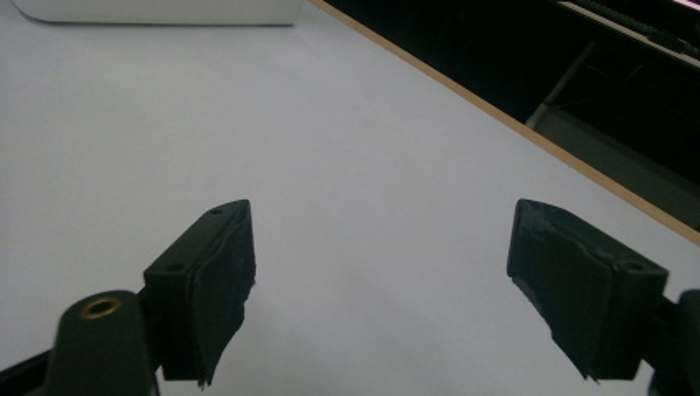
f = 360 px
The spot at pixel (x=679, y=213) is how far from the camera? 1437 millimetres
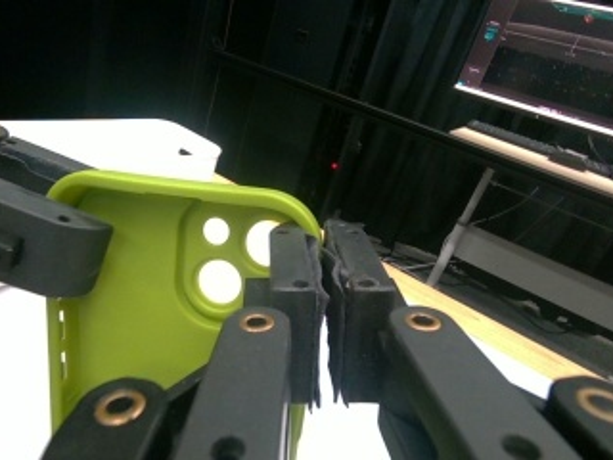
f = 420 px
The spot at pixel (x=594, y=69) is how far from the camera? 1407 millimetres
